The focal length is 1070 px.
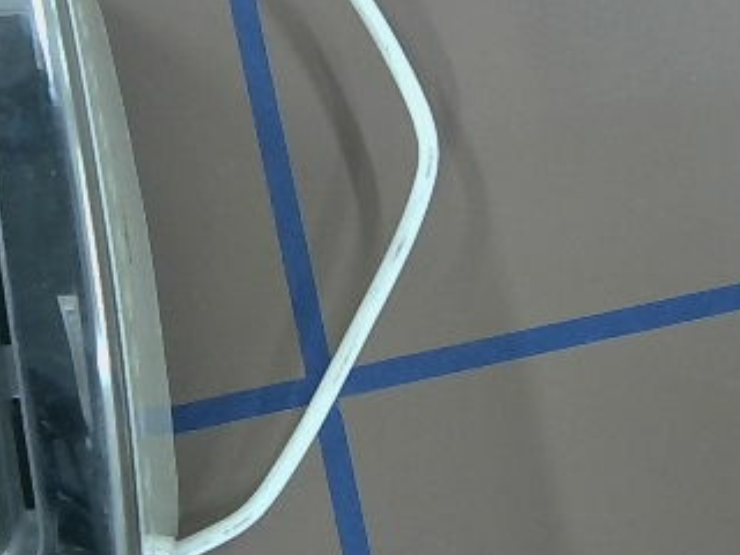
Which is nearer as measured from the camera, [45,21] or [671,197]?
[45,21]

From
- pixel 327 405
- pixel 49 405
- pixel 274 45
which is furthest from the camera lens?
pixel 274 45

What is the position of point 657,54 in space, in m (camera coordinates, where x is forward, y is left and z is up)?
(0.426, -0.115, 0.090)

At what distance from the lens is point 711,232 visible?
42.2 centimetres

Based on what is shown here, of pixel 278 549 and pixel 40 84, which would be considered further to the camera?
pixel 278 549

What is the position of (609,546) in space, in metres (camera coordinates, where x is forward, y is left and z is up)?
(0.406, -0.089, -0.099)

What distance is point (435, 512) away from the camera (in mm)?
400

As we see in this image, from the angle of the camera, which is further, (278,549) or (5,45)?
(278,549)

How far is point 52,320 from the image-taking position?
211 mm

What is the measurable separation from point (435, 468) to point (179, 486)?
9.3 centimetres

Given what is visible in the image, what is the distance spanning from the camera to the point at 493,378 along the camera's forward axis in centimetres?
40.7

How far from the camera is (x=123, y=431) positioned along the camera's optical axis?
0.217 m

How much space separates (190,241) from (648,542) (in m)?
0.204

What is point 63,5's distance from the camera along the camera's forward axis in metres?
0.224

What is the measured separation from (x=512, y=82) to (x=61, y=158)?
9.46 inches

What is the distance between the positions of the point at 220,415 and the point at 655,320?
6.65 inches

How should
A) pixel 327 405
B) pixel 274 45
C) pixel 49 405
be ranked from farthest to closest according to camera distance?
pixel 274 45 → pixel 327 405 → pixel 49 405

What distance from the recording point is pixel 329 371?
384 mm

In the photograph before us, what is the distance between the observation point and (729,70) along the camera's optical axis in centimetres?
42.9

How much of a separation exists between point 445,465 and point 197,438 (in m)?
0.091

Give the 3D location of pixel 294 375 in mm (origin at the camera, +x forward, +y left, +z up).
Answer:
(398, 28, -36)

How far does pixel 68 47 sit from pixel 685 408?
28.3cm

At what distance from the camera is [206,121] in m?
0.403
